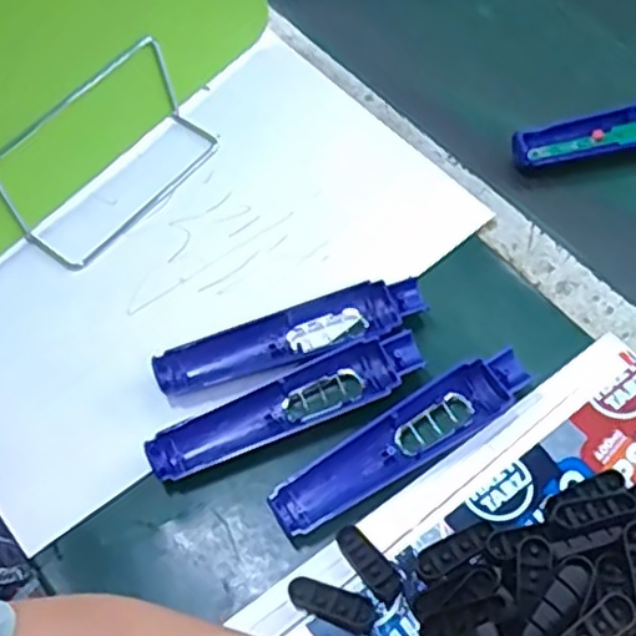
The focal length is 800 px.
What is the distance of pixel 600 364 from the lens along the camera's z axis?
475 millimetres

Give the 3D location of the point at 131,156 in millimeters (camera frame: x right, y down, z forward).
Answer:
(-137, -117, 610)

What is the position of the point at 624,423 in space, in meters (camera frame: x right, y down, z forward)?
(0.178, 0.062, 0.453)

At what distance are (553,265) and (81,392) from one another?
319mm

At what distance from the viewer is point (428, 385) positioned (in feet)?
1.551

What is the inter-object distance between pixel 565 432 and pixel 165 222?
310mm

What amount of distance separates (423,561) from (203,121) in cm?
37.7

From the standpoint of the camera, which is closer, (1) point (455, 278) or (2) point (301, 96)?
(1) point (455, 278)

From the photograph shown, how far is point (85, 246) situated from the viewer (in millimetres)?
577

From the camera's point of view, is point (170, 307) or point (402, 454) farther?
point (170, 307)

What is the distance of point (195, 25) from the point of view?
630mm

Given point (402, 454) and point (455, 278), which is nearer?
point (402, 454)

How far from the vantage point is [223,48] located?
0.669 metres

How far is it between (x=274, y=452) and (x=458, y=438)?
0.361ft

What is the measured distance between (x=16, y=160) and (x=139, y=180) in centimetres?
9.3

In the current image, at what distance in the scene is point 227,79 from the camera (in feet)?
2.119

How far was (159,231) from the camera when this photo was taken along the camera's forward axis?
575 millimetres

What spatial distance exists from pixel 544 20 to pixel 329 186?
25.3 centimetres

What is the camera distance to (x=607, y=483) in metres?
0.429

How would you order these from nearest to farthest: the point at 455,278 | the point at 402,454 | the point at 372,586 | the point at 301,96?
1. the point at 372,586
2. the point at 402,454
3. the point at 455,278
4. the point at 301,96

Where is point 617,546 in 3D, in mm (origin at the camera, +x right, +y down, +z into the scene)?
(155, 119, 398)

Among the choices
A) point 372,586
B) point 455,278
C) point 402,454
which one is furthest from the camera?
point 455,278

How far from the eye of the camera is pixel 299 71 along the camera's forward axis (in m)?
0.653
